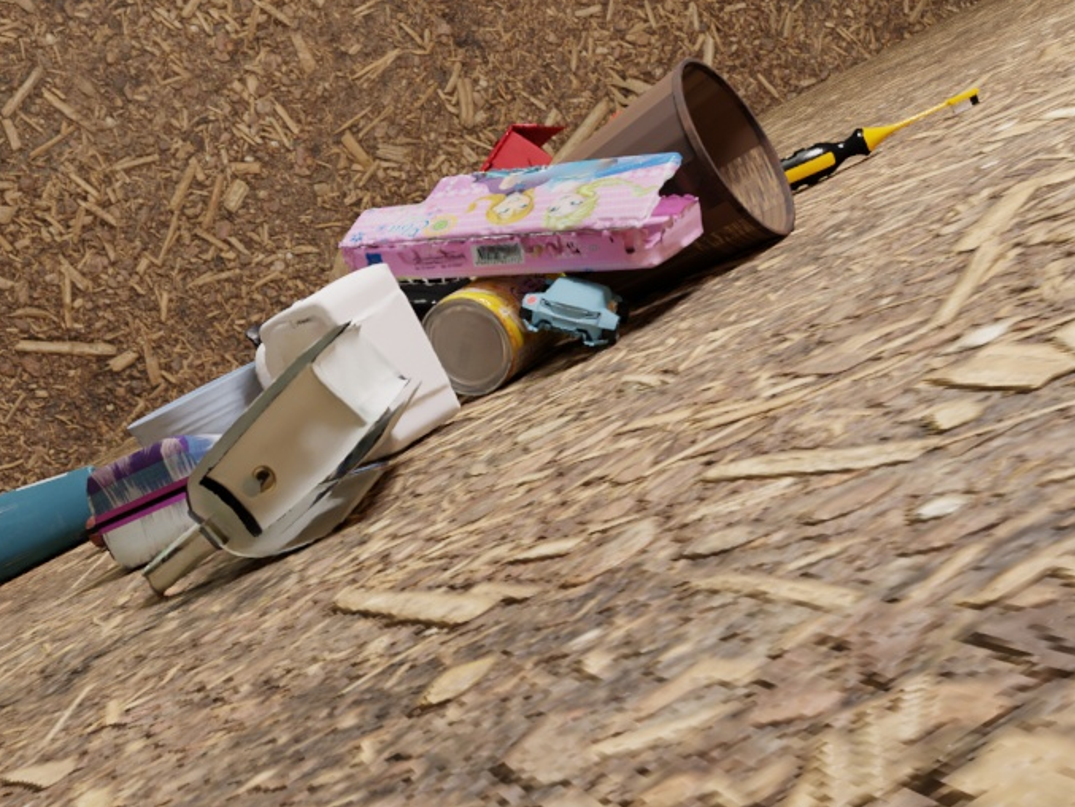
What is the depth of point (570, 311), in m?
0.879
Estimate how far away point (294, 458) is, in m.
0.737
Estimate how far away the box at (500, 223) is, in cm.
93.4
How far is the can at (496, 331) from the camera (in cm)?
95.4
